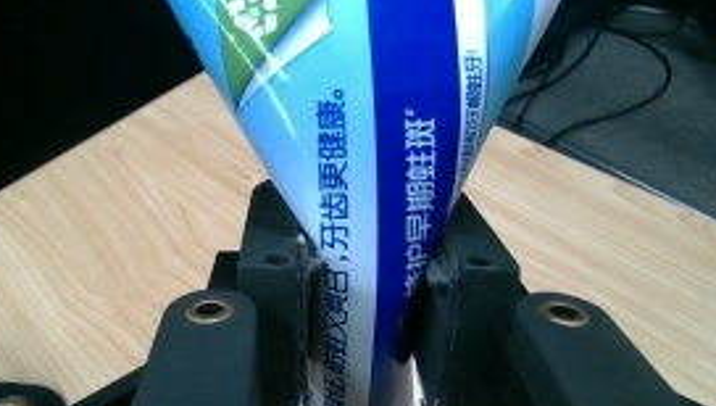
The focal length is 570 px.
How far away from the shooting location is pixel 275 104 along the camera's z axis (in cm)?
7.7

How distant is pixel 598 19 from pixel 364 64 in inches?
73.57

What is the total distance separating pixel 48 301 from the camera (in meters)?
0.402

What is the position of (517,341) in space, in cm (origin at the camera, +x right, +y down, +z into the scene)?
(1.9, 1.7, 7.2)

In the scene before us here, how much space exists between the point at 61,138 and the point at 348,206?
92.7 centimetres

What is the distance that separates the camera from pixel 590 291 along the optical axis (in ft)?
1.221

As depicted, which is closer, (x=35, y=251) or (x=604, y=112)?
(x=35, y=251)

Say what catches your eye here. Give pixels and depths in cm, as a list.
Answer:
- tube [369, 151]: 7.8 cm

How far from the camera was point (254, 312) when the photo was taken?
2.78 inches

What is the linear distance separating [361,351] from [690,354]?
1.043 ft

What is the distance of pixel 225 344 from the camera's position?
64mm

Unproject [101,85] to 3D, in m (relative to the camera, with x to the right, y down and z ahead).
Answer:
(-0.417, -0.190, 0.893)

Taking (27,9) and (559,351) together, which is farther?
(27,9)

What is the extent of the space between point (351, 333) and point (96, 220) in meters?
0.429

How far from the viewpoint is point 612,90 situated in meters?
1.534

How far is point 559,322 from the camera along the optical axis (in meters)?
0.073

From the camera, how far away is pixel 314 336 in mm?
87

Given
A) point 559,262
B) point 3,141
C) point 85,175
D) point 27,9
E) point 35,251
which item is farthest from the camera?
point 3,141
